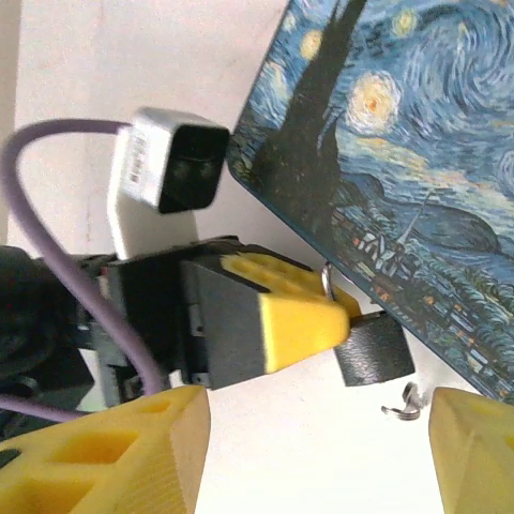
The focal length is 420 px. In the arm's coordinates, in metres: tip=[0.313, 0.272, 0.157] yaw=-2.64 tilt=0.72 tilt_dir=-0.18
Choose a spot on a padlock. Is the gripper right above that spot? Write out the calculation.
Padlock: pixel (372, 349)
Where the gripper would land: (427, 344)
Offset right in the picture ≈ -0.028 m
Offset up in the picture ≈ -0.009 m
Picture right, in the arm's axes = (cos(yaw), sin(yaw)) = (cos(-2.64), sin(-2.64)) = (-0.877, -0.481)
Picture up, in the arm's axes = (-sin(yaw), cos(yaw)) = (0.481, -0.877)
Move = offset right * picture right + offset up * picture up = -0.028 * (-0.877, -0.481) + (-0.009) * (0.481, -0.877) = (0.020, 0.021) m
Goal = tip + move = (0.313, 0.272) + (0.020, 0.021) = (0.333, 0.293) m
Length of the move = sqrt(0.020^2 + 0.021^2) = 0.029 m
Lined up (within 0.02 m)? 0.029 >= 0.02, so no
